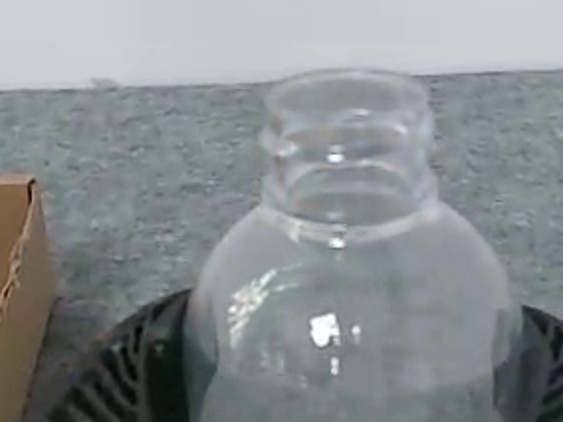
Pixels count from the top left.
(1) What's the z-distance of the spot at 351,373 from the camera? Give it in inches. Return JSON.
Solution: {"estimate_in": 4.4}
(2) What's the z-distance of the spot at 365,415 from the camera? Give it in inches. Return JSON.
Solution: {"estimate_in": 4.4}
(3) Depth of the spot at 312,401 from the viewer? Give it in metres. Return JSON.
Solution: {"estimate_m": 0.113}
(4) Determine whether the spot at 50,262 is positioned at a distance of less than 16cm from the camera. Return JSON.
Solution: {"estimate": false}
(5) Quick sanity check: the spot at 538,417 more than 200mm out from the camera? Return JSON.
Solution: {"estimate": false}
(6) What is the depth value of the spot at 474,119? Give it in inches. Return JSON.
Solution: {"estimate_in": 18.8}
